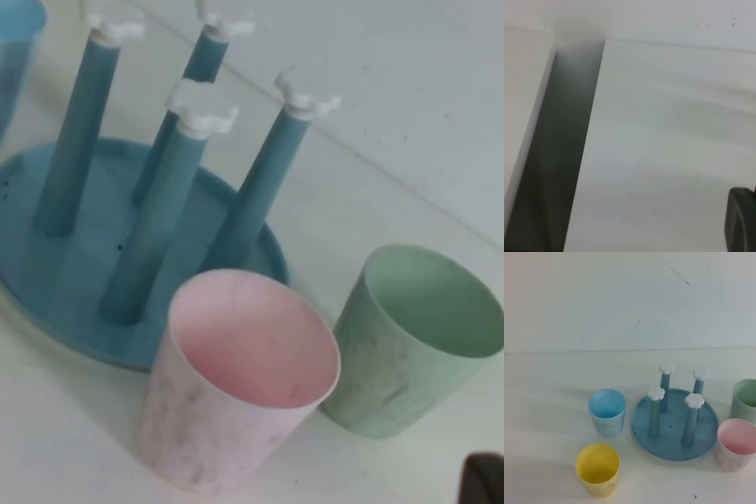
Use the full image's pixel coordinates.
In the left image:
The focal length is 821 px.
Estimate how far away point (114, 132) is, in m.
0.567
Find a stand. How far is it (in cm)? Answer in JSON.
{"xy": [45, 267], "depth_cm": 45.2}
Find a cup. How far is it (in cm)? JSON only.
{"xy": [412, 343], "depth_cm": 38.2}
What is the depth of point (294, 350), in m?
0.381
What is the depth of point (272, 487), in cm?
40.5
